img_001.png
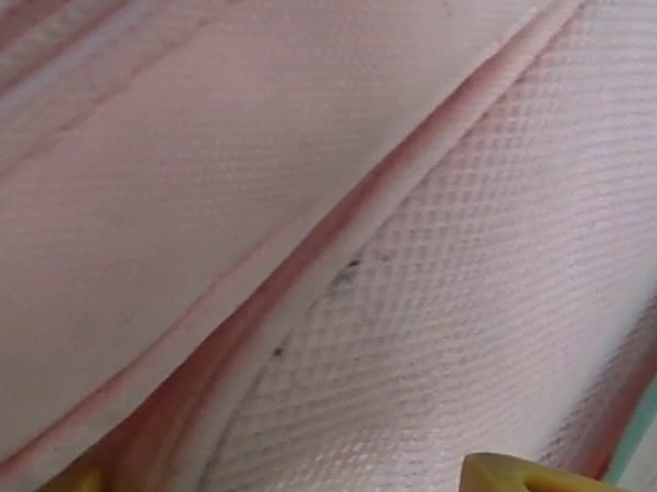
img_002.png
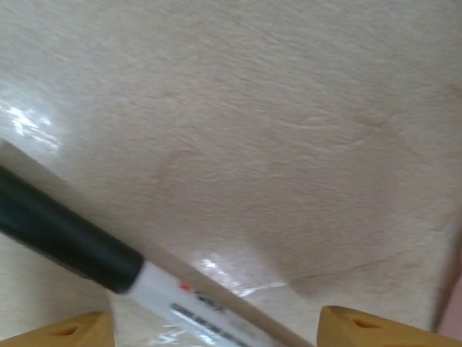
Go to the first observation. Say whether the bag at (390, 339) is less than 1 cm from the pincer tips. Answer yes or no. no
